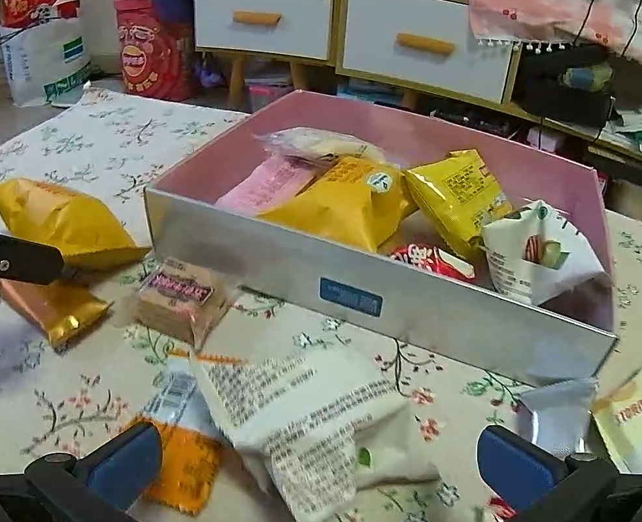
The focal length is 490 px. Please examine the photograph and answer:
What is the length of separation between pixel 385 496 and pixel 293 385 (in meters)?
0.06

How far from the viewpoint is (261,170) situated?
0.30m

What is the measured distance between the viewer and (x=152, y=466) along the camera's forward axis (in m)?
0.11

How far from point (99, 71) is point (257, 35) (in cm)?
89.5

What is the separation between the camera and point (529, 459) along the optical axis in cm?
9.8

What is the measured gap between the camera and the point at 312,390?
15.6 centimetres

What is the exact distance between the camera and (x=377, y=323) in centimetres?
23.5

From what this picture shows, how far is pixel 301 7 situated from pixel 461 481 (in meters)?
1.05

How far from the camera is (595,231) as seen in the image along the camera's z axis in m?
0.27

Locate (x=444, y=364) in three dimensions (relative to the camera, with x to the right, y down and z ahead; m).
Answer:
(0.059, 0.049, 0.225)

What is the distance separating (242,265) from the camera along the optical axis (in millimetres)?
253

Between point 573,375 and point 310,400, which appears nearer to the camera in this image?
point 310,400

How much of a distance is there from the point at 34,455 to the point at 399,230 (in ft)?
0.82

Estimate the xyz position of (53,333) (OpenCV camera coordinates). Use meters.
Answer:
(-0.136, 0.034, 0.218)

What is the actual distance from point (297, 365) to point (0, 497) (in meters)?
0.11

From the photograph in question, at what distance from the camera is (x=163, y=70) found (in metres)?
1.30

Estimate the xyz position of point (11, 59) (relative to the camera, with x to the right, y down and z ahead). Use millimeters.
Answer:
(-1050, -720, 1318)

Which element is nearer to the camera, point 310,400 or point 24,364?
point 310,400

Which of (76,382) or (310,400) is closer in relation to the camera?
(310,400)

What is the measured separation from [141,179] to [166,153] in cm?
4.3

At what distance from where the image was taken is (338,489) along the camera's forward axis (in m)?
0.14

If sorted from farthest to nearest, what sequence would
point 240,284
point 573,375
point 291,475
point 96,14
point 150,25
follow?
point 96,14
point 150,25
point 240,284
point 573,375
point 291,475

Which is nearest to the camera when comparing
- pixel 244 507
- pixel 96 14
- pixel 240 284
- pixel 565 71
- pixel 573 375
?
pixel 244 507
